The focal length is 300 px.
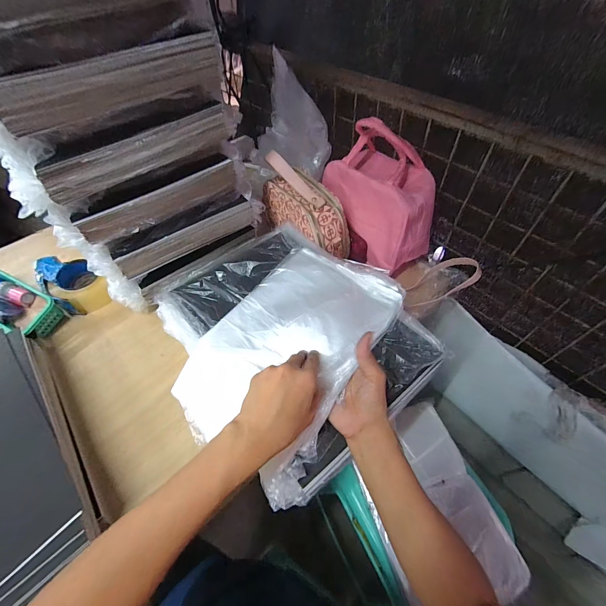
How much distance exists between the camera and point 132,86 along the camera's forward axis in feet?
1.195

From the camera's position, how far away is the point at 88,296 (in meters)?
0.622

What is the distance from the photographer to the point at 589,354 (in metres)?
0.548

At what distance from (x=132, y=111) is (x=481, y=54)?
0.537m

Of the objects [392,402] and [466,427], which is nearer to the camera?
[392,402]

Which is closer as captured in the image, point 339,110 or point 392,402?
point 392,402

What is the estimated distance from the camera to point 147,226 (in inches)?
19.09

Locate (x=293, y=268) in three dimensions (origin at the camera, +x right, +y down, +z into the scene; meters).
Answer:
(-0.016, -0.061, 0.516)

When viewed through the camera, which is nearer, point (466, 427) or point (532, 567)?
point (466, 427)

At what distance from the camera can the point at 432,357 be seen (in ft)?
1.338

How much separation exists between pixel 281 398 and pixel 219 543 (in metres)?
1.189

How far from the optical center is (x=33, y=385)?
0.461 m

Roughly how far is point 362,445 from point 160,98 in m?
0.511

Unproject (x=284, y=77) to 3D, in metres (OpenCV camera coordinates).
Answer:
(-0.037, -0.464, 0.609)

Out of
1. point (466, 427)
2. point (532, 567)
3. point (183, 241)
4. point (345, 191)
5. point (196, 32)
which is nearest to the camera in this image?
point (196, 32)

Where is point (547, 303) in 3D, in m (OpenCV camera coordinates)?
(0.452, 0.000, 0.546)

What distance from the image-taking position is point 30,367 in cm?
47.8

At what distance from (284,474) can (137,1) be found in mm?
555

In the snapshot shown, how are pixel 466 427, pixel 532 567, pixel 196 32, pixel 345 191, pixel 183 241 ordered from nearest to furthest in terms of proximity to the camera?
1. pixel 196 32
2. pixel 183 241
3. pixel 345 191
4. pixel 466 427
5. pixel 532 567

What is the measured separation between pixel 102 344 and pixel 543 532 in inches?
52.55

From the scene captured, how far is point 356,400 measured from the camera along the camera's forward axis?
340 mm

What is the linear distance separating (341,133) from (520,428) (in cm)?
78.0

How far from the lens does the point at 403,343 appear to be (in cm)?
42.5
